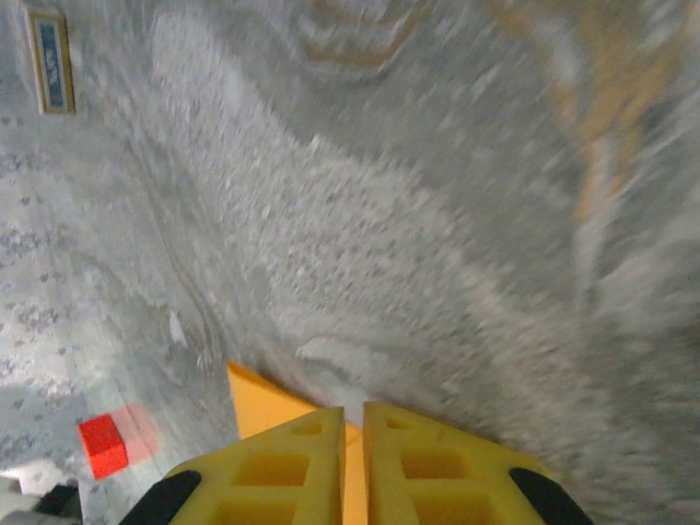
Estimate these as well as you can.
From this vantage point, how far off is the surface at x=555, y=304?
It's 6.1 cm away.
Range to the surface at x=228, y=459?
The camera is 6.8 cm from the surface at x=228, y=459.
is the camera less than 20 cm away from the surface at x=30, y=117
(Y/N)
N.
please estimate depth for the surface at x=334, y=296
Maybe 10.1 cm.
